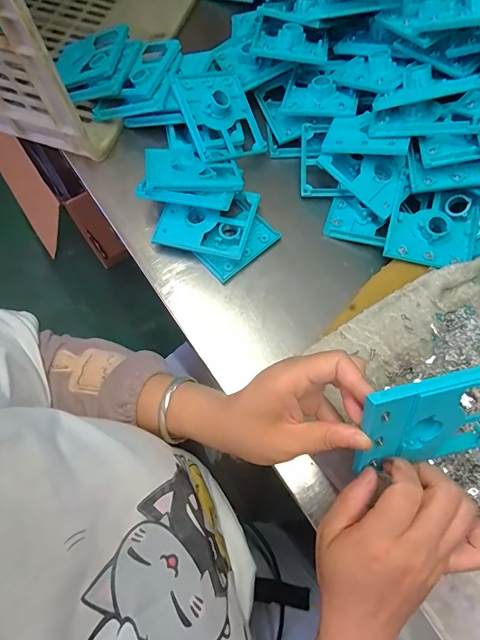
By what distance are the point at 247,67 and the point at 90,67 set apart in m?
0.214

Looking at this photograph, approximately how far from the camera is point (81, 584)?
206 mm

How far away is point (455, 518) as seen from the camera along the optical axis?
0.826ft

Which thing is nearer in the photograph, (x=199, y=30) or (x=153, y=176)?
(x=153, y=176)

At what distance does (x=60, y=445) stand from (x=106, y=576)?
7.7 cm

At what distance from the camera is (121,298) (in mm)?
1313

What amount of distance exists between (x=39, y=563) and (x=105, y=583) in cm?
4.0

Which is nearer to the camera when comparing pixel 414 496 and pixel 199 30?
pixel 414 496

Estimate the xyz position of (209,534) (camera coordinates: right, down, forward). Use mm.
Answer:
(-21, 149, 272)

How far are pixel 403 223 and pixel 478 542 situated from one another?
1.094ft

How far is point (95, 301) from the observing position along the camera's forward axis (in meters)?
1.308

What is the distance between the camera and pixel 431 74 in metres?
0.443

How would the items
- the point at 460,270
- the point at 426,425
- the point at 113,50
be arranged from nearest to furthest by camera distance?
1. the point at 426,425
2. the point at 460,270
3. the point at 113,50

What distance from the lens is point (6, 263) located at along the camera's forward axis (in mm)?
1271

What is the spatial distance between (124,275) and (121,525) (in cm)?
115.2

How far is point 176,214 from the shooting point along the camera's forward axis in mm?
488

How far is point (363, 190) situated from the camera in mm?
483

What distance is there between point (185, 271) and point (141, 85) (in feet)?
0.845

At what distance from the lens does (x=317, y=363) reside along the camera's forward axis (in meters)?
0.264

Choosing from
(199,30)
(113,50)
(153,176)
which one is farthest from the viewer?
(199,30)

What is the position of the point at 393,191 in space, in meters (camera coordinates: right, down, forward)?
(0.189, -0.158, 0.480)

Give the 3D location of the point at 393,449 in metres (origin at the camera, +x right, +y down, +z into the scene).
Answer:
(0.111, 0.093, 0.282)

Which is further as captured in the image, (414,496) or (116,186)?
(116,186)
